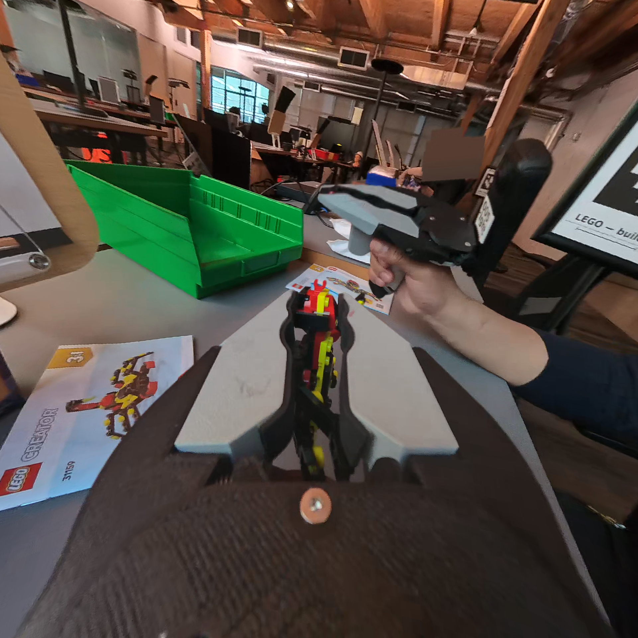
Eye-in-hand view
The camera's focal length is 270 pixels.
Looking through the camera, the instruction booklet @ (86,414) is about 0.184m away.
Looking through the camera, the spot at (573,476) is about 1.136m away.
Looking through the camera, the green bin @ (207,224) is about 0.548m away.
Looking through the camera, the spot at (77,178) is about 0.363m away.
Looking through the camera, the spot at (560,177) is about 4.654m away.
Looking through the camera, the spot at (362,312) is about 0.113m away.
